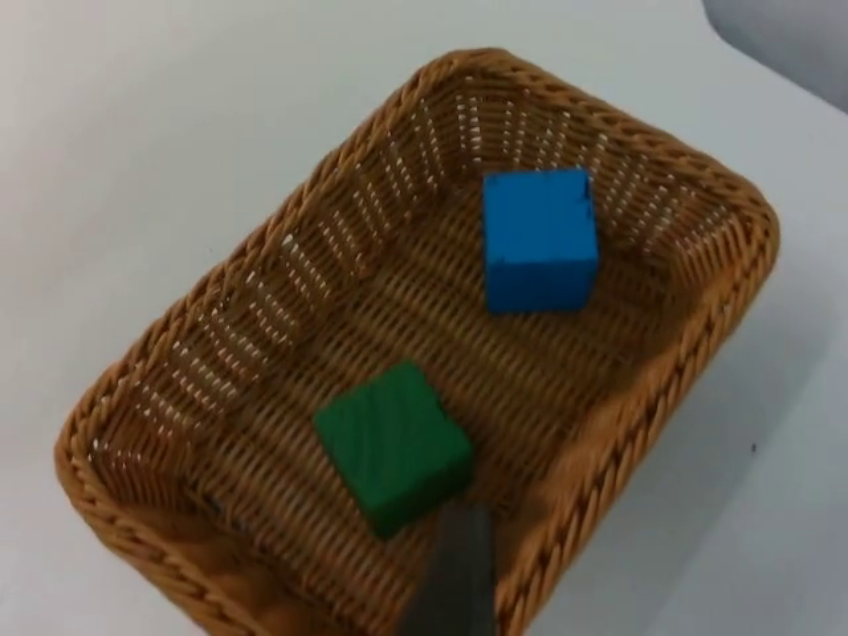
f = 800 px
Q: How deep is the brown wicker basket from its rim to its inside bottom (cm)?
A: 5.6 cm
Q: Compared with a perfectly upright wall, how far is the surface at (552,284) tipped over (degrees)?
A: 3°
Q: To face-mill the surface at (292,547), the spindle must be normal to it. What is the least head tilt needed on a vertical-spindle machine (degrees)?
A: 3°
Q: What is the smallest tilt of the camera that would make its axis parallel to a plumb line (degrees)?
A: 29°
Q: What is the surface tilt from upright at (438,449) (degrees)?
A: 89°
